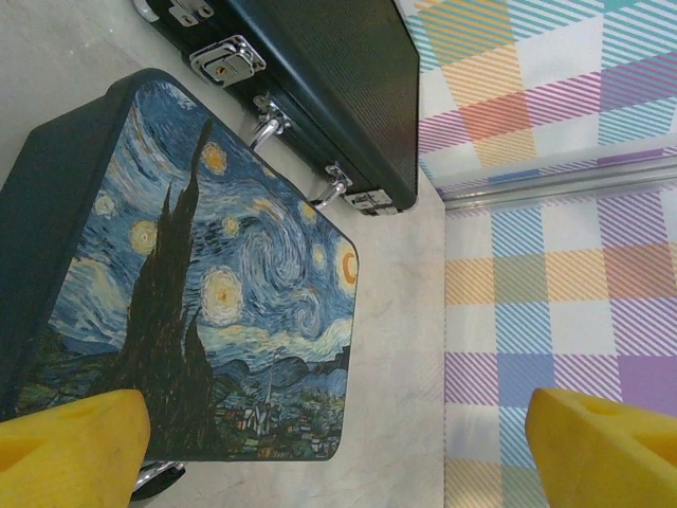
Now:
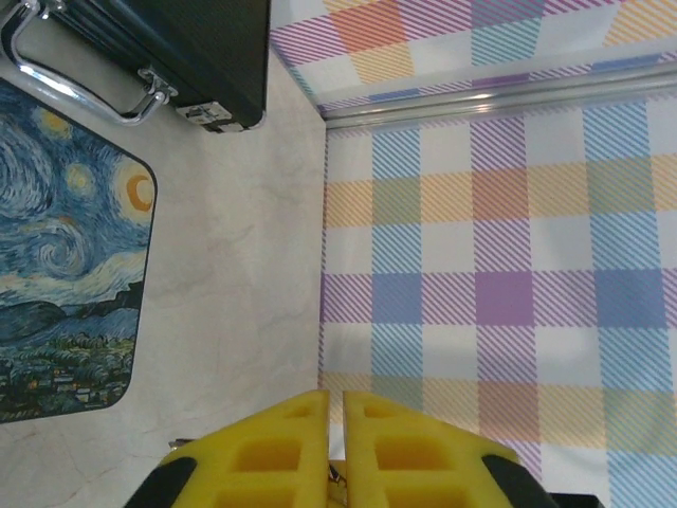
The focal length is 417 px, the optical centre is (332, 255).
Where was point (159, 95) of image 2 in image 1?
[339, 186]
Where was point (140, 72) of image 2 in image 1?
[327, 168]
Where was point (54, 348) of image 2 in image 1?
[301, 399]
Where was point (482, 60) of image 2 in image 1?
[610, 140]
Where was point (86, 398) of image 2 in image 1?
[316, 448]
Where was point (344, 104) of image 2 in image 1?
[462, 186]
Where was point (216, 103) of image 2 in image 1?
[381, 190]
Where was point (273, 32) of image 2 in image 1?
hidden
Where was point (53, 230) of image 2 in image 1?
[304, 297]
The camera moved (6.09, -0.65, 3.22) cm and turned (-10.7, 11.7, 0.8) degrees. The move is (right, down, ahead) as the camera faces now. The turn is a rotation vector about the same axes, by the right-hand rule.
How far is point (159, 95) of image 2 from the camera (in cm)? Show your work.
Same point in image 1: (339, 186)
Lens distortion: small
Corrected for the turn = (339, 186) rotated by (10.7, -11.7, -0.8) degrees = (249, 101)
Parallax in x = 249 - 159 = 90 px
Pixels from centre = 249 - 332 = -83 px
Depth = (focal length * move right - pixels from centre * move ahead) / parallax = (417 * 6.09 - (-83) * 3.22) / 90 = (2539.53 - (-267.26)) / 90 = 2806.79 / 90 = 31.2 cm
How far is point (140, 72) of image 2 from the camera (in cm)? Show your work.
Same point in image 1: (327, 168)
Lens distortion: small
Corrected for the turn = (327, 168) rotated by (10.7, -11.7, -0.8) degrees = (235, 79)
Parallax in x = 235 - 140 = 95 px
Pixels from centre = 235 - 332 = -97 px
Depth = (focal length * move right - pixels from centre * move ahead) / parallax = (417 * 6.09 - (-97) * 3.22) / 95 = (2539.53 - (-312.34)) / 95 = 2851.87 / 95 = 30.0 cm
